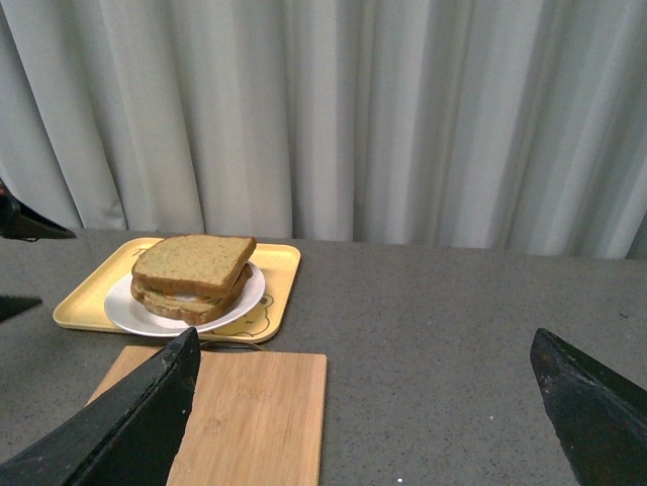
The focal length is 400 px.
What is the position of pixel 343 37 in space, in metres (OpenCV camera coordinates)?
(0.027, -0.294, 0.561)

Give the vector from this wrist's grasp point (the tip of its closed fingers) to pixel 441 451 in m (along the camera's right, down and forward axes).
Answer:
(0.102, 0.168, 0.275)

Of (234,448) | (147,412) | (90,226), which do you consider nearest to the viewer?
(147,412)

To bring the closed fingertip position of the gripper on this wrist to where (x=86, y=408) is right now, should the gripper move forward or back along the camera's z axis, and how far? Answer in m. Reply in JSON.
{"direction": "back", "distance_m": 0.029}

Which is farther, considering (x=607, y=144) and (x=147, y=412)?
(x=607, y=144)

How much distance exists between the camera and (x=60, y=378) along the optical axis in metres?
0.456

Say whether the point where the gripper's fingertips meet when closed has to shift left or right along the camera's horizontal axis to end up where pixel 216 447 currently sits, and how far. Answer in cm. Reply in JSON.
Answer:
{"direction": "left", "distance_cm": 10.4}

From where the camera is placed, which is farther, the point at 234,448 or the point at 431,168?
the point at 431,168

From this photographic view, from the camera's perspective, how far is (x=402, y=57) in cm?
58.3

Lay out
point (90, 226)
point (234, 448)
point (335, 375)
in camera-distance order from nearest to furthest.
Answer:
point (234, 448), point (335, 375), point (90, 226)

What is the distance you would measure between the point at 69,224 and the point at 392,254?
0.612 m

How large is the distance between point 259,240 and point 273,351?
30.0cm

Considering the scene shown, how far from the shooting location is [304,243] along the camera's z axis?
727mm

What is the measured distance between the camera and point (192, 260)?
0.523 metres

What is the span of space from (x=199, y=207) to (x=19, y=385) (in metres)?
0.385

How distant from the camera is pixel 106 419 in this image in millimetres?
68

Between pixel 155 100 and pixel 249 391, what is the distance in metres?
0.460

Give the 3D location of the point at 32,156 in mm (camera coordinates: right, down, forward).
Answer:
(-504, -158, 690)

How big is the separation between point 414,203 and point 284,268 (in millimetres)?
244

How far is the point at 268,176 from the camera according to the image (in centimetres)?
67.1

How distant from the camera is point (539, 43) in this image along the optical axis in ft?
1.810

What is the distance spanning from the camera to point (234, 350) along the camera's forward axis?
48.7cm

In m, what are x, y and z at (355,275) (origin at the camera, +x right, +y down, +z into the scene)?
(0.049, 0.044, 0.635)

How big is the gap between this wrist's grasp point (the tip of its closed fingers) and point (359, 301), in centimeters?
47.8

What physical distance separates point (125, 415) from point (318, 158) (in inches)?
24.05

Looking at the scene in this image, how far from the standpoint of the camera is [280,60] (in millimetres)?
592

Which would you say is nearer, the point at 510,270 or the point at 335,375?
the point at 335,375
